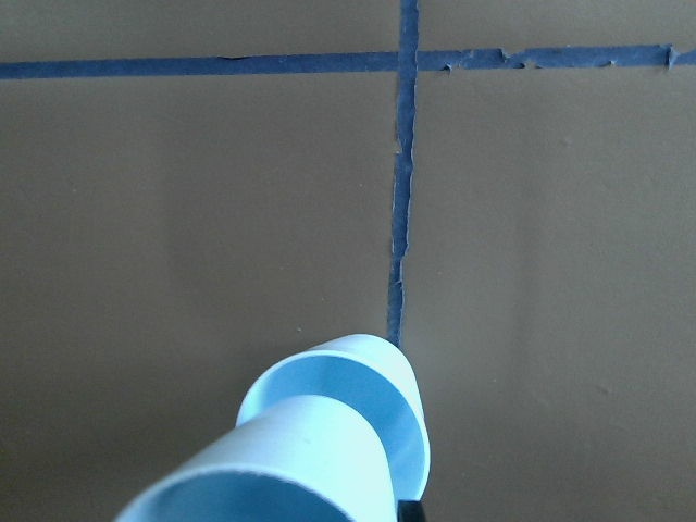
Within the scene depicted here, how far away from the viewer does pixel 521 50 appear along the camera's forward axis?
0.826ft

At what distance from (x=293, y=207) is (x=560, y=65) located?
0.507 feet

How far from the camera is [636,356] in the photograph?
25.2cm

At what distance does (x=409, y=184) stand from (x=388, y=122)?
0.04m

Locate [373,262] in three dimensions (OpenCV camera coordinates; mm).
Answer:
(13, 2, 273)

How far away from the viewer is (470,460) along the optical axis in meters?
0.27

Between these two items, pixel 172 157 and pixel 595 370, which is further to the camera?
pixel 172 157

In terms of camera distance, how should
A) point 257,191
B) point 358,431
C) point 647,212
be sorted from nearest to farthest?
point 358,431, point 647,212, point 257,191

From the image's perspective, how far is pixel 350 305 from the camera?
277mm

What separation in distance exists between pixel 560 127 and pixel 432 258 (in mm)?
91

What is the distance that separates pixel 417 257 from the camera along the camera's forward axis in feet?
0.88

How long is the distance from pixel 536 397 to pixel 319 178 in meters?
0.16

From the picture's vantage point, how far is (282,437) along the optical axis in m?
0.13

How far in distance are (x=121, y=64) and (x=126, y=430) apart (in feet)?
0.71

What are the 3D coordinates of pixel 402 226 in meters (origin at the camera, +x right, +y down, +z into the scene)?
(0.029, -0.017, 0.269)

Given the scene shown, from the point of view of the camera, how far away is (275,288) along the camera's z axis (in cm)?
28.4

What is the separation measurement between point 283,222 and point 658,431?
223mm

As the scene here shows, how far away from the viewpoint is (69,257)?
1.004 feet

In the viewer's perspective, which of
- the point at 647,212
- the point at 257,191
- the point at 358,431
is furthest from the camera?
the point at 257,191

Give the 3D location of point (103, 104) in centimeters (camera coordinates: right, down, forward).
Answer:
(-14.4, -9.1, 29.5)

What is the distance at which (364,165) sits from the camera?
270 millimetres

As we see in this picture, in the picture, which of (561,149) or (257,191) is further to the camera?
(257,191)
